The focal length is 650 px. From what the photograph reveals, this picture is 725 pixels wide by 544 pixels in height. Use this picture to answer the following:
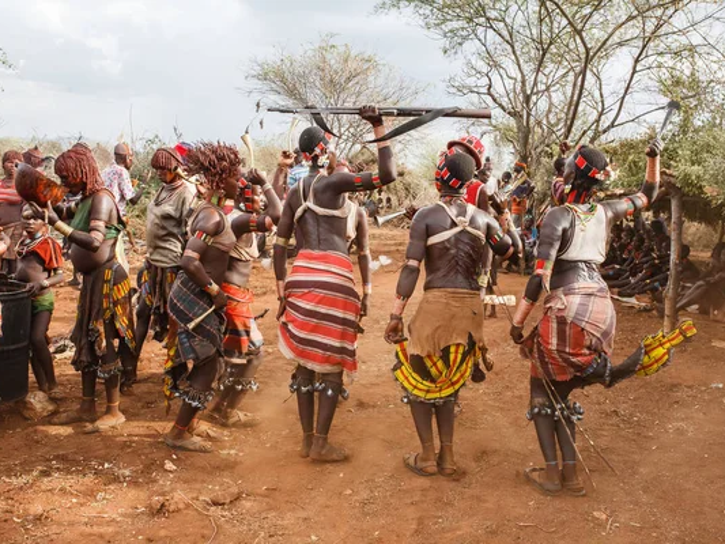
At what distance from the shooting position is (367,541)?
329 cm

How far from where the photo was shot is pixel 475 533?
3334mm

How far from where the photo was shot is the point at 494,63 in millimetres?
13342

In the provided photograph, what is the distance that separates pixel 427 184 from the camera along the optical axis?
24.5 metres

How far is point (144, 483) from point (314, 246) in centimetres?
174

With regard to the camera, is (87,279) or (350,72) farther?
(350,72)

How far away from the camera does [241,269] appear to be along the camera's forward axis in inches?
186

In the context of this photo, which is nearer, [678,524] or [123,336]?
[678,524]

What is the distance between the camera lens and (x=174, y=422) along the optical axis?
464 cm

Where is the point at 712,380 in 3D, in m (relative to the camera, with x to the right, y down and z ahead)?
(3.30, 1.02, 6.07)

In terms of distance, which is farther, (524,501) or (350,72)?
(350,72)

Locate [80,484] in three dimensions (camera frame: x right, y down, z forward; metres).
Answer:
(-1.62, 1.23, 3.74)

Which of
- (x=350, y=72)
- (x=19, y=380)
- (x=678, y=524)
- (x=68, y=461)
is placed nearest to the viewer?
(x=678, y=524)

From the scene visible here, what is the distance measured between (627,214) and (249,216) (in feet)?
8.15

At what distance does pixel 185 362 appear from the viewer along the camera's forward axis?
4.28 m

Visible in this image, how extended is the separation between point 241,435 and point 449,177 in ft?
7.80

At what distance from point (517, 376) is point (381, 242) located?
12046 millimetres

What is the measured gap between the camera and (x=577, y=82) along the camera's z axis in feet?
38.2

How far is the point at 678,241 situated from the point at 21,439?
6.87m

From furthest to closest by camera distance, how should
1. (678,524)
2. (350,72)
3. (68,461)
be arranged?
(350,72) > (68,461) > (678,524)

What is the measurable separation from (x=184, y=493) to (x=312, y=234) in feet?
5.61

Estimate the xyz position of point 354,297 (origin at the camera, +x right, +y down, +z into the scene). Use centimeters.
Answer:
(-5, 16, 416)

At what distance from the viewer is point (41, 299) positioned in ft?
17.0
